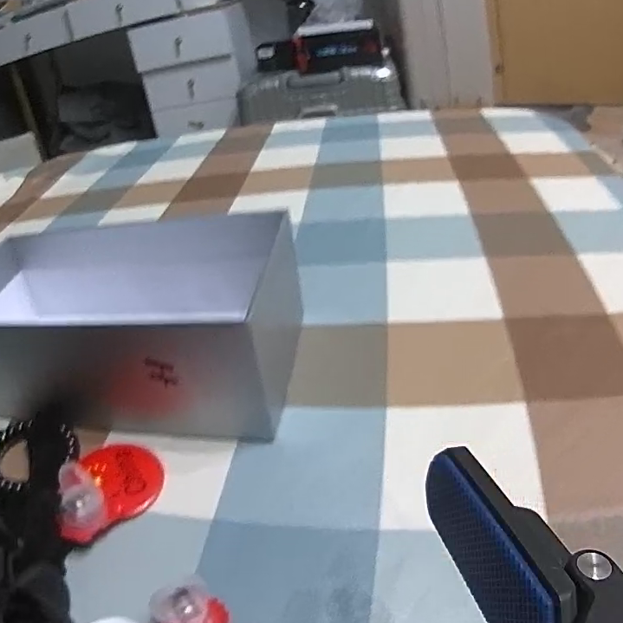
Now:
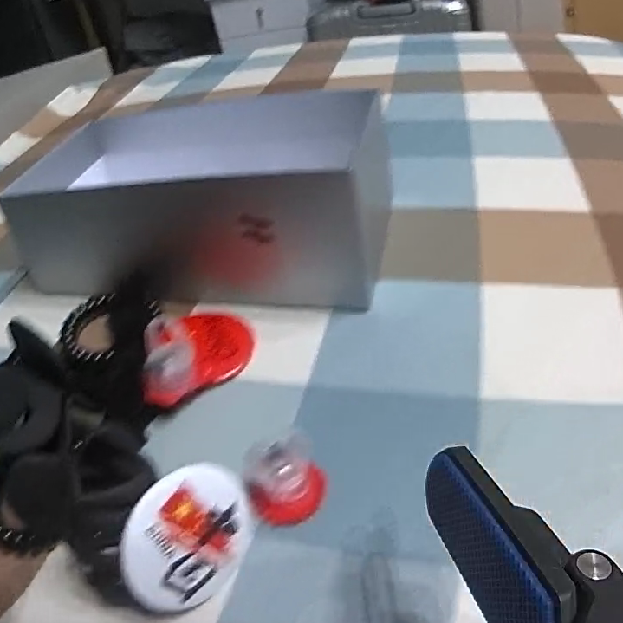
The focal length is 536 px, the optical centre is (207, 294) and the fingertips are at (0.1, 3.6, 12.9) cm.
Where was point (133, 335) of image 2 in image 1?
[48, 470]
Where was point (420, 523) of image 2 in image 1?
out of view
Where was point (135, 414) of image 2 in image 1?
[53, 552]
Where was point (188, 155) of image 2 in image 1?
[103, 273]
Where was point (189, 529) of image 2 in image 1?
out of view
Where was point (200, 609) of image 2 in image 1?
out of view
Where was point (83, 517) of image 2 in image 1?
out of view
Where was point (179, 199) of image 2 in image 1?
[87, 339]
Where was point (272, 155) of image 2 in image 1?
[178, 293]
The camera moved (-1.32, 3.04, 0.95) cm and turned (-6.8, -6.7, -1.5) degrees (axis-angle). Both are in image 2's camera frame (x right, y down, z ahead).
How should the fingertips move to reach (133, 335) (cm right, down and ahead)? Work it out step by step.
Match in image 1: (48, 470)
Lens distortion: too large to triangulate
Depth ≈ 22.0 cm
Right of the camera = (x - centre x) · depth / focal length = (133 - 207) · 22.0 / 536 = -3.0 cm
Down from the camera = (y - centre y) · depth / focal length = (335 - 294) · 22.0 / 536 = 1.7 cm
Offset = (right, down, depth) - fingertips = (-3.0, 1.7, 22.0) - (0.1, 3.6, 12.9) = (-3.1, -1.9, 9.1) cm
Is that point where the fingertips would close? no
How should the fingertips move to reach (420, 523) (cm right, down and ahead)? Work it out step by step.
Match in image 1: out of view, so can't triangulate
Depth ≈ 13.7 cm
Right of the camera ≈ 6.2 cm
Down from the camera ≈ 6.7 cm
Offset = (right, down, depth) - fingertips = (6.2, 6.7, 13.7) - (0.1, 3.6, 12.9) = (6.1, 3.1, 0.8) cm
Is that point where the fingertips would close? no
